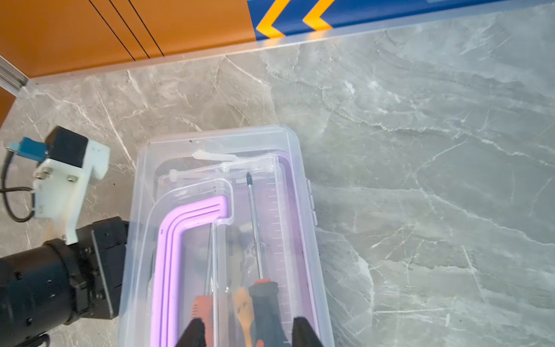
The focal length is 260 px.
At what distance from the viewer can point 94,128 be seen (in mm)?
453

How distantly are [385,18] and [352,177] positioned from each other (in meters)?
0.282

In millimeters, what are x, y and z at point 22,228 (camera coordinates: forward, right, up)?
(387, -434, -88)

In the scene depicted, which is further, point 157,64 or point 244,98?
point 157,64

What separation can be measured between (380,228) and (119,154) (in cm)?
41.3

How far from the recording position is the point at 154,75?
1.577 ft

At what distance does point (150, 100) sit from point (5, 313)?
38.6cm

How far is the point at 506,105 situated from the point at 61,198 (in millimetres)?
483

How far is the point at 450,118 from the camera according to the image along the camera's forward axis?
0.350 meters

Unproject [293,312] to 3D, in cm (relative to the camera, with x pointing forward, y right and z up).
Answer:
(20.3, 1.1, -10.3)

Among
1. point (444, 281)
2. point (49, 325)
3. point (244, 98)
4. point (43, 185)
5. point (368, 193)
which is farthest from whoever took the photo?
point (244, 98)

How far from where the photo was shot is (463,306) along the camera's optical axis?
26.7 cm

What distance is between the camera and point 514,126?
333mm

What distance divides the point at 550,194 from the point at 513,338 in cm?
14.2

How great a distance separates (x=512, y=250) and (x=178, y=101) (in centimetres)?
47.5

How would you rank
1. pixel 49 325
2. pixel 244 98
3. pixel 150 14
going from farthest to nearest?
pixel 150 14
pixel 244 98
pixel 49 325

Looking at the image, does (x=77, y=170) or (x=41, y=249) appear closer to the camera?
(x=41, y=249)

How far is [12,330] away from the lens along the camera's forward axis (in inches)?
5.35

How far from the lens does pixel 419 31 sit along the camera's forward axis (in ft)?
1.359

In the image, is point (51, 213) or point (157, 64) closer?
point (51, 213)

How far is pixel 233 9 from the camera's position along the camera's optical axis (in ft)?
1.464

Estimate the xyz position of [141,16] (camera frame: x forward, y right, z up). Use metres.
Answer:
(0.455, -0.251, 0.269)

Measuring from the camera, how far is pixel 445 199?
1.018 ft
